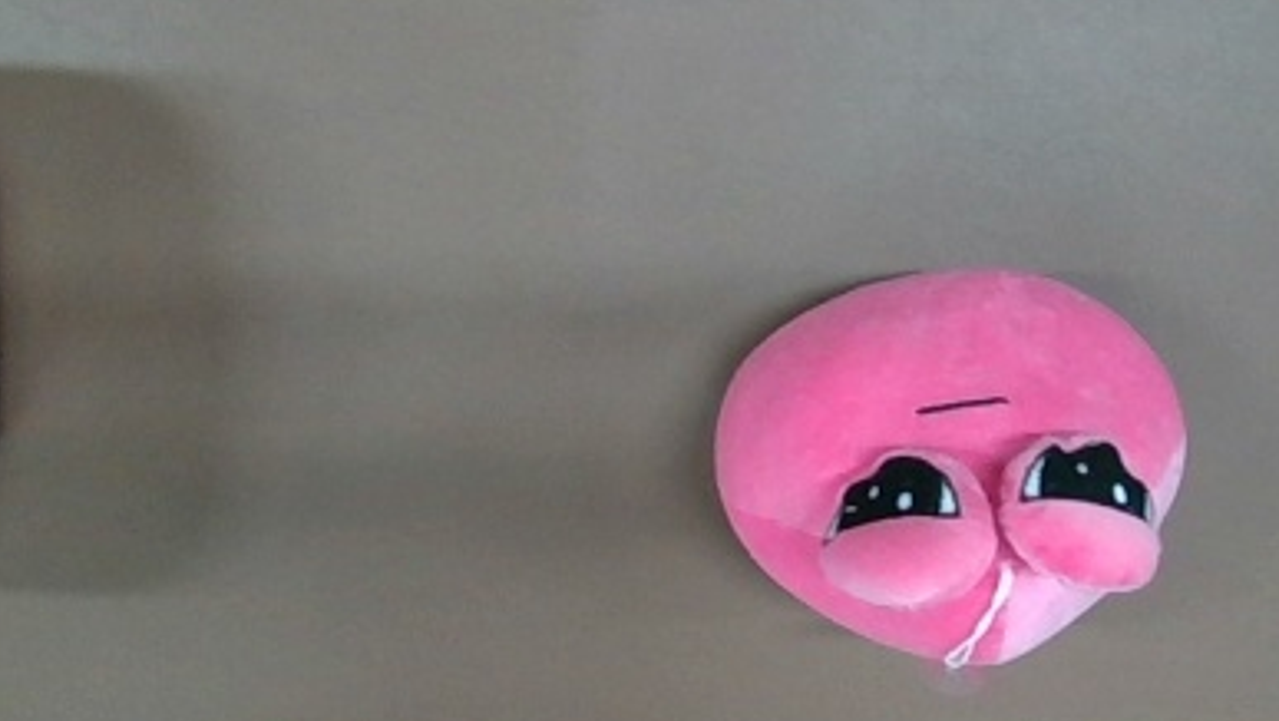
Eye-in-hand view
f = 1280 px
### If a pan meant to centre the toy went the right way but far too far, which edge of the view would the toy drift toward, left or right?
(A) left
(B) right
(A) left

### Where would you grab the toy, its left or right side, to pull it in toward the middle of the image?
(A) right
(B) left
(B) left

